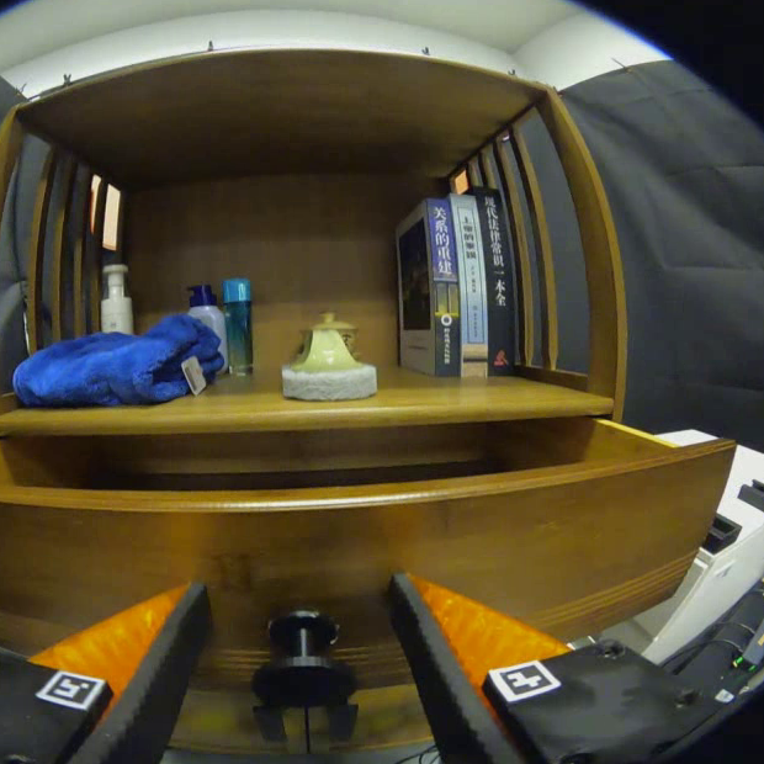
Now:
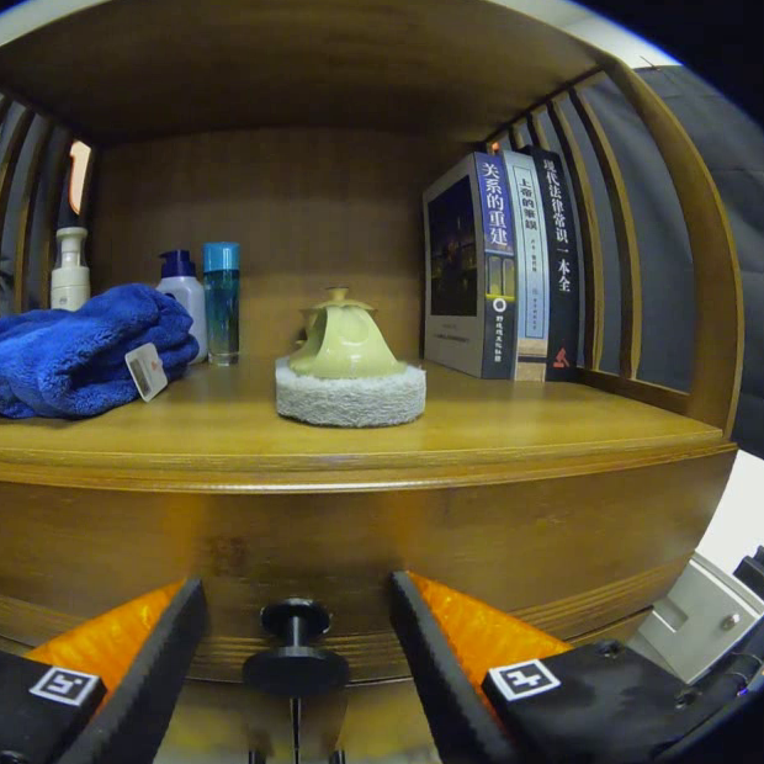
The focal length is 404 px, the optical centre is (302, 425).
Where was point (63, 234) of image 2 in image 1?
[109, 270]
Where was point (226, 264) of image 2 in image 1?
[241, 296]
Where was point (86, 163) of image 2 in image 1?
[118, 206]
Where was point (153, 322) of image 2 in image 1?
[195, 341]
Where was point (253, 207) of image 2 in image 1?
[259, 246]
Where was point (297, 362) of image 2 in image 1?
[295, 365]
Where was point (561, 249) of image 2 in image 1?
[497, 272]
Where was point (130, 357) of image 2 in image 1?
[184, 365]
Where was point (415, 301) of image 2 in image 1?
[392, 319]
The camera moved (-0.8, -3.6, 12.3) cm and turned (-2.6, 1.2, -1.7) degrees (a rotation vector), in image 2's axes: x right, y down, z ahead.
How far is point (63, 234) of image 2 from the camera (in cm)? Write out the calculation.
In image 1: (109, 270)
Lens distortion: too large to triangulate
Estimated depth ≈ 34.2 cm
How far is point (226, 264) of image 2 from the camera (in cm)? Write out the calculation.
In image 1: (241, 296)
Lens distortion: too large to triangulate
Estimated depth ≈ 38.1 cm
